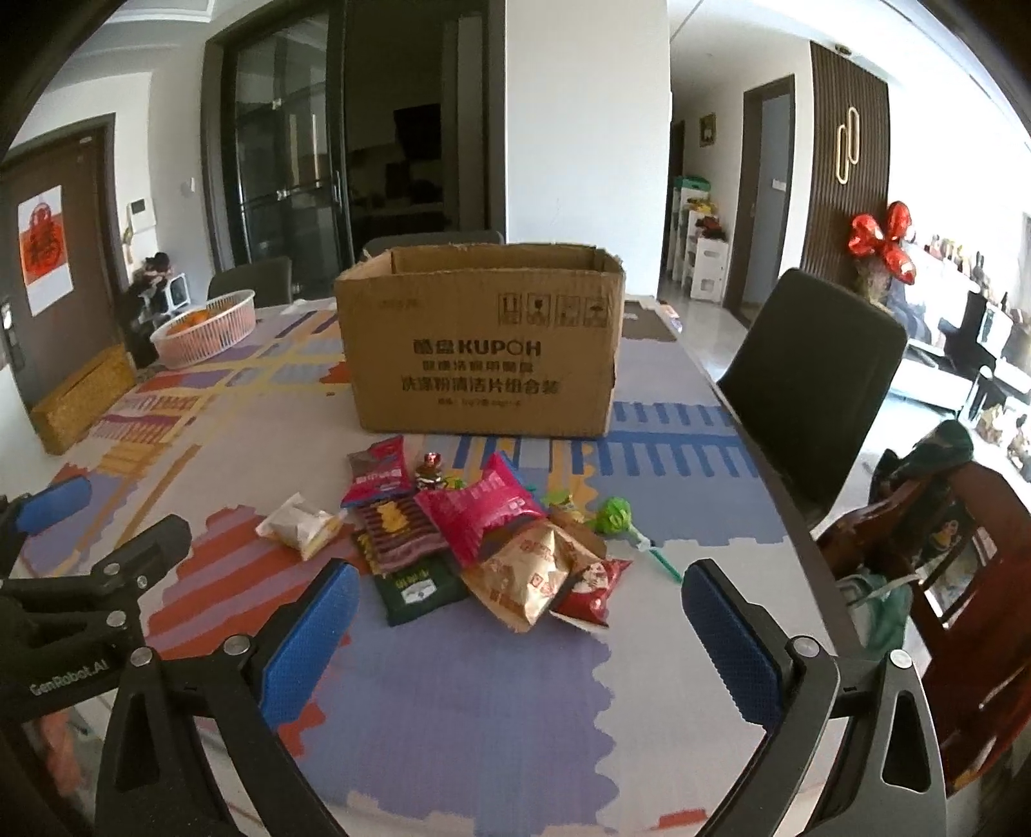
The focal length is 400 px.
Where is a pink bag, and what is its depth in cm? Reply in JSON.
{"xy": [479, 511], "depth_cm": 23.8}
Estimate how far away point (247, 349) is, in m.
0.58
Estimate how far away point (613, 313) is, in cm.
27.9
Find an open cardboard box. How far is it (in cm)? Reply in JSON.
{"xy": [479, 348], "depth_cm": 30.3}
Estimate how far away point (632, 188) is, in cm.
119.4
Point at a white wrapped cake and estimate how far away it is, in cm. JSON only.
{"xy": [299, 523], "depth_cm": 23.8}
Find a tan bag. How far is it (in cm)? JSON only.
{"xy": [524, 570], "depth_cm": 20.8}
